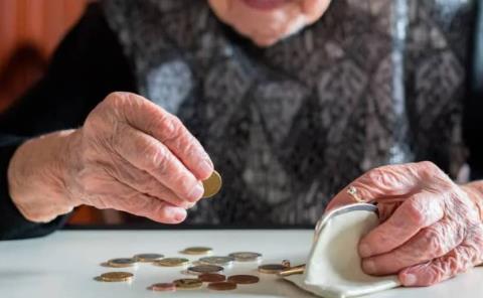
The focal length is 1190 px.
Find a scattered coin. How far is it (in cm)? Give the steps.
Location: (171, 262)
Edges: (153, 263), (188, 261)
Size in the image = sqrt((188 - 153)^2 + (263 - 261)^2) = 35 px
Actual size ≈ 2.4 cm
Distance = focal length * actual size / size in the image = 1190 * 2.4 / 35 = 81.6 cm
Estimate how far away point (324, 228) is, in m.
0.736
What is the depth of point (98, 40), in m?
1.158
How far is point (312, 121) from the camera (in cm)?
111.2
